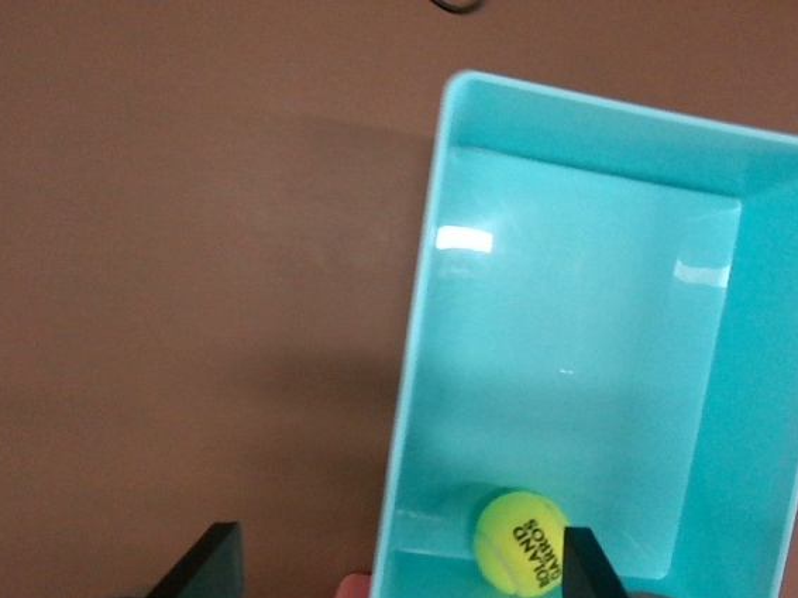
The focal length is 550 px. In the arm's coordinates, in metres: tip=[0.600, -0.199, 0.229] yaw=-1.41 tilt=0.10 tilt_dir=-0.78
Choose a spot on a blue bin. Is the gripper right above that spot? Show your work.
Blue bin: at (632, 267)
Going straight down, the gripper lands at: (402, 434)
Gap right in the image ≈ 0.171 m
Gap up in the image ≈ 0.097 m
Image right, in the arm's axes = (cos(yaw), sin(yaw)) = (cos(-1.41), sin(-1.41)) = (0.160, -0.987)
Image up, in the arm's axes = (-sin(yaw), cos(yaw)) = (0.987, 0.160)
Move = gap right × image right + gap up × image up = 0.171 × (0.160, -0.987) + 0.097 × (0.987, 0.160) = (0.123, -0.153) m
Target = tip + move = (0.600, -0.199) + (0.123, -0.153) = (0.723, -0.352) m
Distance to move = √(0.123² + (-0.153)²) = 0.196 m
Lined up (within 0.02 m)? 0.196 ≥ 0.02, so no
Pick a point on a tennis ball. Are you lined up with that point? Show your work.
Tennis ball: at (519, 532)
Going straight down, the gripper lands at: (402, 434)
Gap right in the image ≈ 0.074 m
Gap up in the image ≈ -0.076 m
Image right, in the arm's axes = (cos(yaw), sin(yaw)) = (cos(-1.41), sin(-1.41)) = (0.160, -0.987)
Image up, in the arm's axes = (-sin(yaw), cos(yaw)) = (0.987, 0.160)
Move = gap right × image right + gap up × image up = 0.074 × (0.160, -0.987) + (-0.076) × (0.987, 0.160) = (-0.063, -0.085) m
Target = tip + move = (0.600, -0.199) + (-0.063, -0.085) = (0.537, -0.284) m
Distance to move = √((-0.063)² + (-0.085)²) = 0.106 m
Lined up (within 0.02 m)? 0.106 ≥ 0.02, so no
